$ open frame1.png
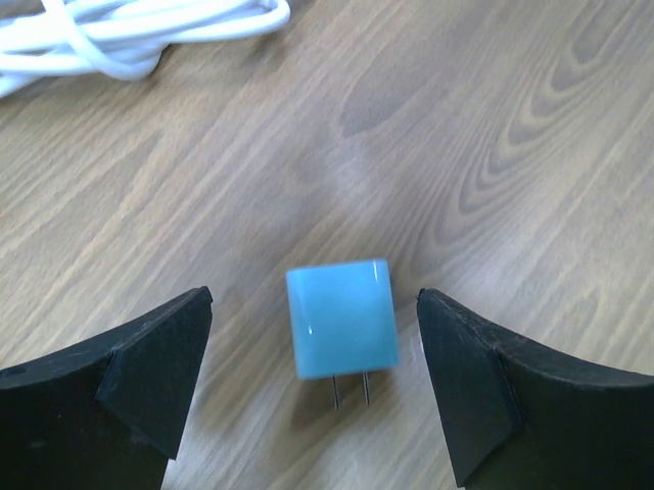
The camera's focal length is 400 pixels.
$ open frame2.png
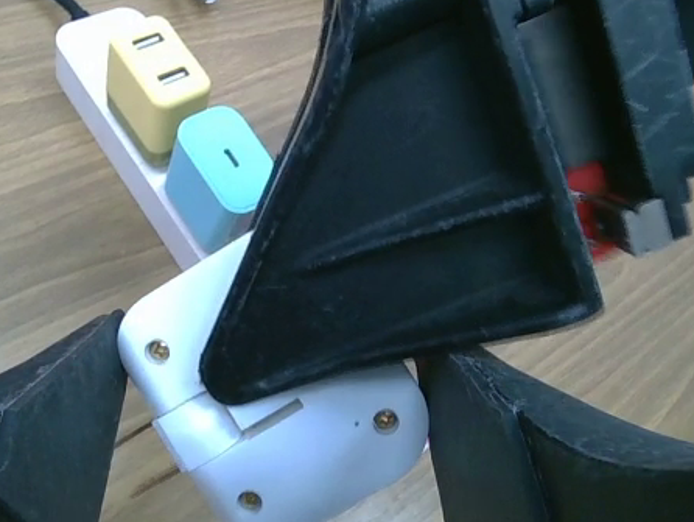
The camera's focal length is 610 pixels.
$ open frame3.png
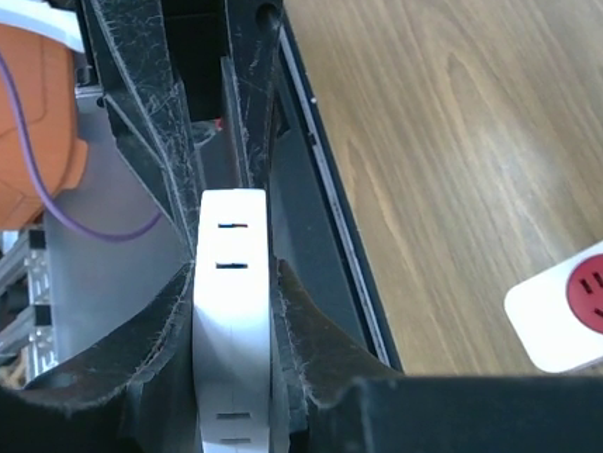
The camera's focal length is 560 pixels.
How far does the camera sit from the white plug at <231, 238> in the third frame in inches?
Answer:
Approx. 5.3 inches.
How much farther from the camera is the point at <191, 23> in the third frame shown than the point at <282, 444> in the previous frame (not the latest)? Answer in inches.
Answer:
1.7 inches.
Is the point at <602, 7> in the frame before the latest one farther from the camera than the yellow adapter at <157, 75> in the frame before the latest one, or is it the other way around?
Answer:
The yellow adapter at <157, 75> in the frame before the latest one.
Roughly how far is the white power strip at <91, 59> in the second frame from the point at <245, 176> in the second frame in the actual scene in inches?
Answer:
Approx. 4.3 inches.
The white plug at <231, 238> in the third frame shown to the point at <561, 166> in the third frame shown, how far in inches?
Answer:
Approx. 9.4 inches.
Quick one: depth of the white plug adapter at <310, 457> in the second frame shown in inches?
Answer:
Approx. 5.3 inches.
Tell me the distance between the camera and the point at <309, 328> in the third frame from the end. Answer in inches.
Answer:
Approx. 5.9 inches.
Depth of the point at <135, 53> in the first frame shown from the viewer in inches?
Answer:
Approx. 6.8 inches.
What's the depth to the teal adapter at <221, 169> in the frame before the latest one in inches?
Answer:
Approx. 8.6 inches.
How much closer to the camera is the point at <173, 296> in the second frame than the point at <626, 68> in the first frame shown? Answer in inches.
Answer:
3.3 inches.
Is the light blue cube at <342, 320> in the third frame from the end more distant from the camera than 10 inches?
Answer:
Nope.
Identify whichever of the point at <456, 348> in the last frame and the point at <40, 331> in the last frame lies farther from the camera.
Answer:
The point at <40, 331> in the last frame.
